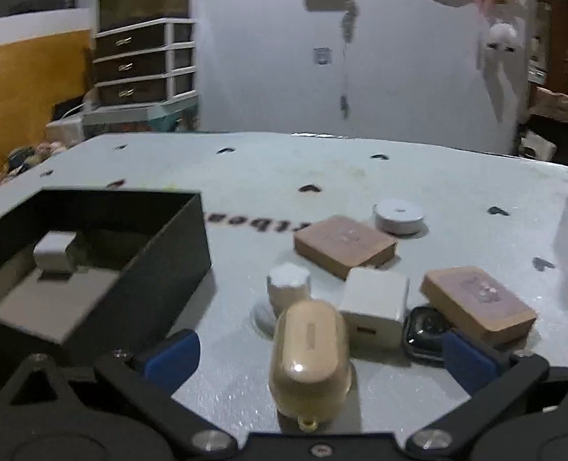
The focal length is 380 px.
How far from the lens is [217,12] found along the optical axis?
114.4 centimetres

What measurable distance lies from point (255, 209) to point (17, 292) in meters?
0.266

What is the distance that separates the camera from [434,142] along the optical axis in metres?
1.121

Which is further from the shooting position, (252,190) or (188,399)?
(252,190)

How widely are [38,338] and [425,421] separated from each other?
202 millimetres

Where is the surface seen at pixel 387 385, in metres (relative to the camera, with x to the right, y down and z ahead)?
(0.058, 0.090, 0.199)

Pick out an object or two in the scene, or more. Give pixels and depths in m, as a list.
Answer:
- small white cap (289, 288): 0.234 m
- beige earbud case (309, 364): 0.172 m
- dark watch (423, 331): 0.219 m
- white cube charger (375, 308): 0.222 m
- white round puck (401, 217): 0.350 m
- box (165, 252): 0.238 m

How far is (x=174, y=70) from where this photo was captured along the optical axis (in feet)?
3.677

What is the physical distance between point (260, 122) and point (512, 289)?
3.725 feet

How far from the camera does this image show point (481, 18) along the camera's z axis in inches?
34.93

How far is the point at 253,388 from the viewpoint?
0.670 feet

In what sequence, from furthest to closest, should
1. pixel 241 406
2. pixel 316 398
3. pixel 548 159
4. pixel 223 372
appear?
pixel 548 159 → pixel 223 372 → pixel 241 406 → pixel 316 398

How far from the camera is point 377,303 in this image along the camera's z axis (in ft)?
0.739

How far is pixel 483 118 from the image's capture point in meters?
1.033

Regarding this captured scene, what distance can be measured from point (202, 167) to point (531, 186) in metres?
0.483

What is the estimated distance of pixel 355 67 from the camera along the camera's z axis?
110.0 cm

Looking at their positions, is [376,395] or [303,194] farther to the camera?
[303,194]

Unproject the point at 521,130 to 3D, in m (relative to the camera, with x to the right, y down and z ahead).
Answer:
(0.737, -0.323, 0.990)
